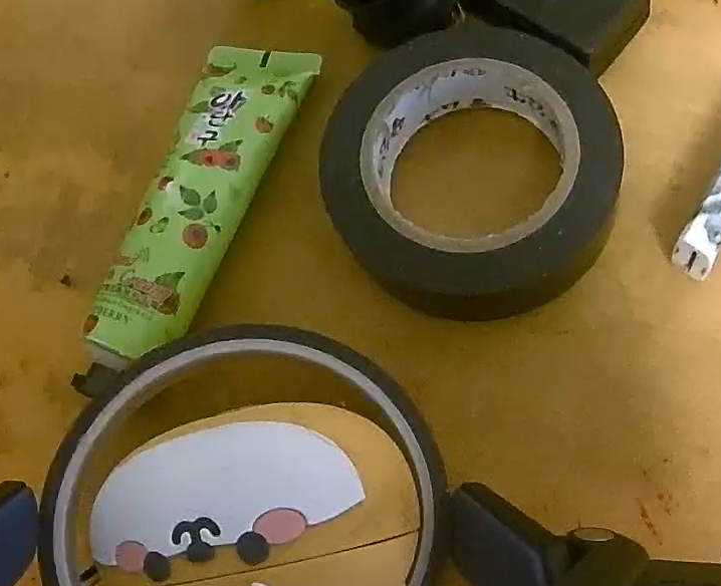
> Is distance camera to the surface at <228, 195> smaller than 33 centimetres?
yes
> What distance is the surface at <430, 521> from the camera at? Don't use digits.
thirteen centimetres
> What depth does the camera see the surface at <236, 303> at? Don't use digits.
twenty centimetres
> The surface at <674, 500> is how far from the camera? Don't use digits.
fifteen centimetres
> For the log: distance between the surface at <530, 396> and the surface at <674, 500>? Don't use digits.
four centimetres
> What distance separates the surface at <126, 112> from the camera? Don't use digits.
twenty-three centimetres
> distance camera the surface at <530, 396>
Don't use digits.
seventeen centimetres
